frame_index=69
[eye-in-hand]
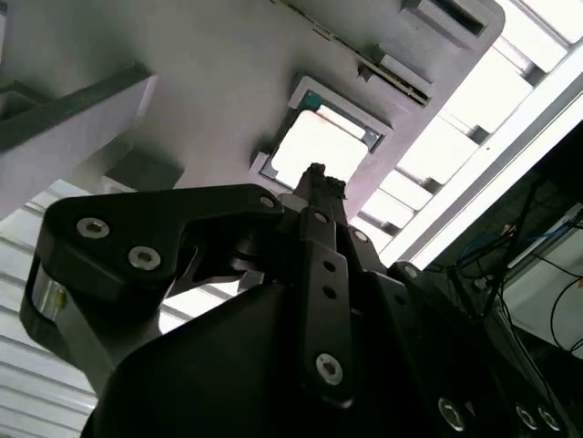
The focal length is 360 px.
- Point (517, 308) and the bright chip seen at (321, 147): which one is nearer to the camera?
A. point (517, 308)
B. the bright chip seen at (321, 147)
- B.
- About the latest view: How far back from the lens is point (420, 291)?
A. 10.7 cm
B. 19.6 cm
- A.
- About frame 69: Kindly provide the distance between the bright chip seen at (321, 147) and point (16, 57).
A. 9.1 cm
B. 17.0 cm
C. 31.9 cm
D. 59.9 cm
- B.
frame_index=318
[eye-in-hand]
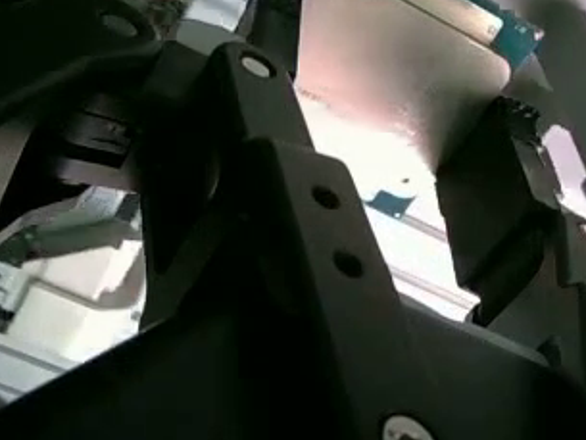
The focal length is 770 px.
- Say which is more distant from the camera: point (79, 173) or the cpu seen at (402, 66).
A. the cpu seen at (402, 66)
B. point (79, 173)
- A.
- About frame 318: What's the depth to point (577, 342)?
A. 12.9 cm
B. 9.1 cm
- B.
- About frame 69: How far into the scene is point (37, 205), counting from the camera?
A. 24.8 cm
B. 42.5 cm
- A.
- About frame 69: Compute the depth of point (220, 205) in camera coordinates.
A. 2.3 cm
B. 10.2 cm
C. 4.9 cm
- B.
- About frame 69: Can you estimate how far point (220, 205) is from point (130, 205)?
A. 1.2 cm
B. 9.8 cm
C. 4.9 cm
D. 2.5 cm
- D.
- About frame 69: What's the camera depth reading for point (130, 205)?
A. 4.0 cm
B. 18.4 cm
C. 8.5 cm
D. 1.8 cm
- C.
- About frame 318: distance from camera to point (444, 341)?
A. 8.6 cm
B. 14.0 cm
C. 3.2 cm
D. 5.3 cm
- A.
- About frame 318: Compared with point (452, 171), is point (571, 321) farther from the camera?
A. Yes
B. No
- B.
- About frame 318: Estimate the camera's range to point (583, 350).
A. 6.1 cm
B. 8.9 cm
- B.
